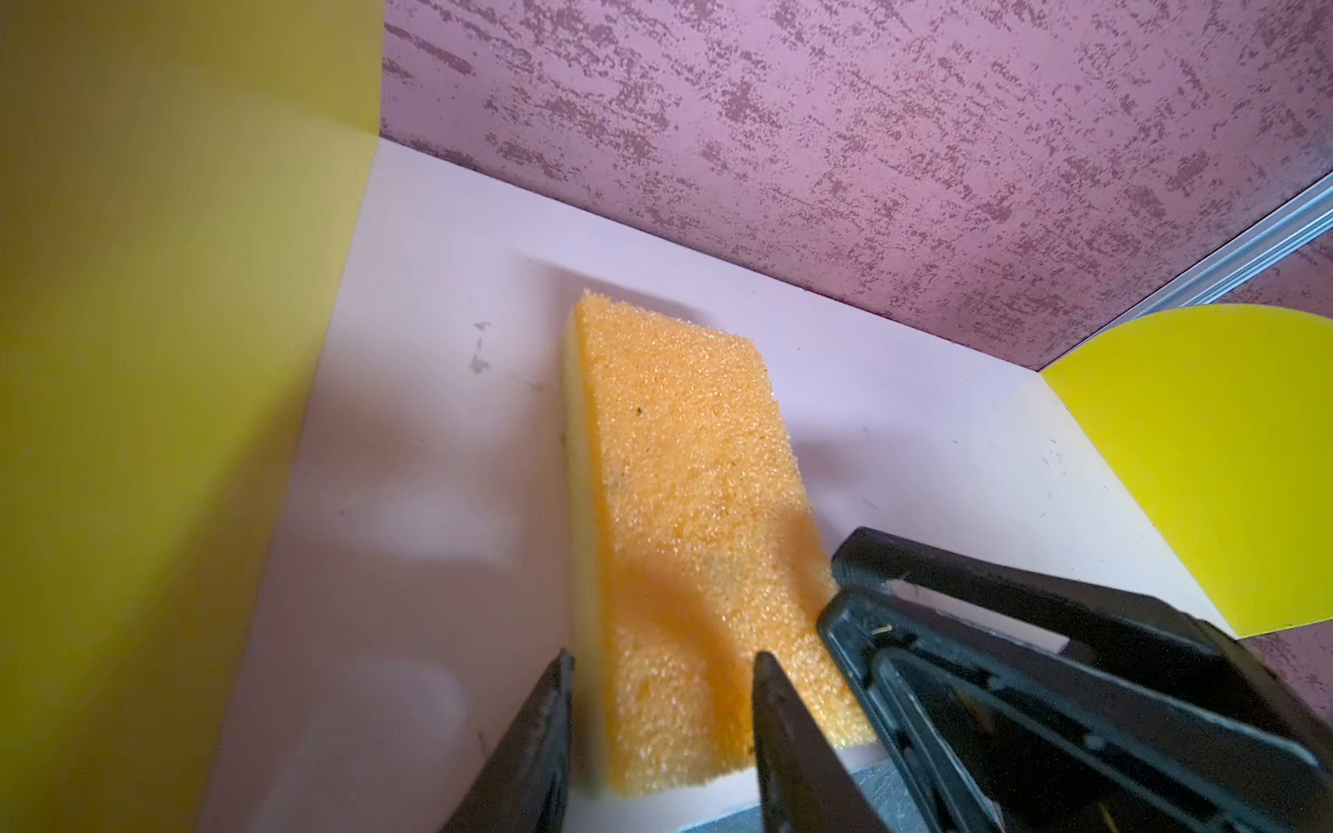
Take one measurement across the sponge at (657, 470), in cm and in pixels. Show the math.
Actual size ≈ 11.4 cm
Edges: (616, 302), (732, 771)
Size in the image = sqrt((732 - 616)^2 + (771 - 302)^2) = 483 px
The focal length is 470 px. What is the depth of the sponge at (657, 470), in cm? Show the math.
Depth = focal length * actual size / size in the image = 470 * 11.4 / 483 = 11.1 cm
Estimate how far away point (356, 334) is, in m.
0.124
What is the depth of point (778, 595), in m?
0.117
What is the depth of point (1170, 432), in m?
0.328
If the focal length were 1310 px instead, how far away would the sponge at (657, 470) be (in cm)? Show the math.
Depth = focal length * actual size / size in the image = 1310 * 11.4 / 483 = 30.9 cm
